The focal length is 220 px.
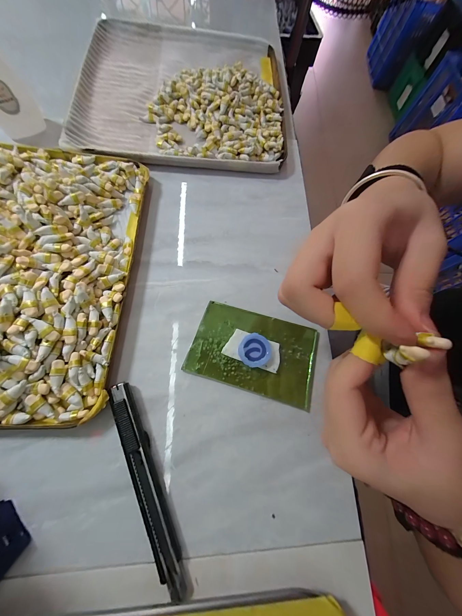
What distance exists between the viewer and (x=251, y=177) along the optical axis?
0.258 metres

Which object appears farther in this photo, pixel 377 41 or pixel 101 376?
pixel 377 41

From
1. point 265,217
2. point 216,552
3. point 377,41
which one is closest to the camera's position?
point 216,552

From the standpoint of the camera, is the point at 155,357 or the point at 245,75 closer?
the point at 155,357

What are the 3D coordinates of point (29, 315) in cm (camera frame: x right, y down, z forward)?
(-13.9, 0.5, 15.5)

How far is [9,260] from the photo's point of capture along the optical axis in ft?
0.549

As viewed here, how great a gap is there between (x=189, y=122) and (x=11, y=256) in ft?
0.769

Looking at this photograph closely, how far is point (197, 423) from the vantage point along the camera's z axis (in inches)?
6.82

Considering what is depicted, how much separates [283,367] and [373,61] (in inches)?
96.02

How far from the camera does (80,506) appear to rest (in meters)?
0.150

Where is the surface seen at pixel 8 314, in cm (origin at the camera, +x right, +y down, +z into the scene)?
(-15.1, 0.5, 15.2)

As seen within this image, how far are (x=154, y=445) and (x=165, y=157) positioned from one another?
0.890 ft

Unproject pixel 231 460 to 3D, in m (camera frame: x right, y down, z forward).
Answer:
(0.001, 0.114, 0.168)

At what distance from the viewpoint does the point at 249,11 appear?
386 millimetres

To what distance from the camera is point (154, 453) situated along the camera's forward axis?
0.163m

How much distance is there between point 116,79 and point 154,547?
47.1cm

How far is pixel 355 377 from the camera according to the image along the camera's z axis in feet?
0.393

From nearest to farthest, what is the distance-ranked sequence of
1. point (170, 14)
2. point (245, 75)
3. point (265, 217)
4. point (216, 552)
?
point (216, 552) → point (265, 217) → point (245, 75) → point (170, 14)

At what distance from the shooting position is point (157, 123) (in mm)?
261

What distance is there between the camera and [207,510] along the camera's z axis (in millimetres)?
157

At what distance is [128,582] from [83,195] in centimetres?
28.7

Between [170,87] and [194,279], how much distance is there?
242mm

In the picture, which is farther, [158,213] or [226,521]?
[158,213]
